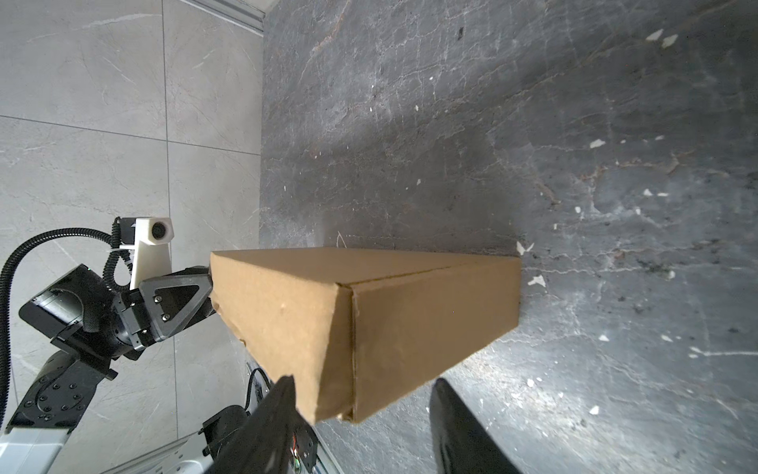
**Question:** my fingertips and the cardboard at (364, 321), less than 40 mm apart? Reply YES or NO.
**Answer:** YES

